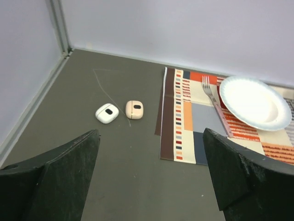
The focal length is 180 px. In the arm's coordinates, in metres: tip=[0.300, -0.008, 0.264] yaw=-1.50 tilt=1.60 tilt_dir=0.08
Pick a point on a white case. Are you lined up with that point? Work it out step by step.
White case: at (107, 113)
Going straight down, the gripper lands at: (130, 209)
Gap right in the image ≈ -0.077 m
Gap up in the image ≈ 0.198 m
Image right, in the arm's axes = (cos(yaw), sin(yaw)) = (cos(-1.50), sin(-1.50)) = (0.071, -0.997)
Image up, in the arm's axes = (-sin(yaw), cos(yaw)) = (0.997, 0.071)
Move = gap right × image right + gap up × image up = -0.077 × (0.071, -0.997) + 0.198 × (0.997, 0.071) = (0.192, 0.091) m
Target = tip + move = (0.300, -0.008) + (0.192, 0.091) = (0.492, 0.083) m
Distance to move = √(0.192² + 0.091²) = 0.212 m
Lined up (within 0.02 m)? 0.212 ≥ 0.02, so no
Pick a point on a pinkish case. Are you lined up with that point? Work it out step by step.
Pinkish case: at (134, 109)
Going straight down, the gripper lands at: (130, 209)
Gap right in the image ≈ -0.012 m (measured parallel to the ground, though from here the point appears right of the landing spot)
Gap up in the image ≈ 0.217 m
Image right, in the arm's axes = (cos(yaw), sin(yaw)) = (cos(-1.50), sin(-1.50)) = (0.071, -0.997)
Image up, in the arm's axes = (-sin(yaw), cos(yaw)) = (0.997, 0.071)
Move = gap right × image right + gap up × image up = -0.012 × (0.071, -0.997) + 0.217 × (0.997, 0.071) = (0.215, 0.027) m
Target = tip + move = (0.300, -0.008) + (0.215, 0.027) = (0.515, 0.019) m
Distance to move = √(0.215² + 0.027²) = 0.217 m
Lined up (within 0.02 m)? 0.217 ≥ 0.02, so no
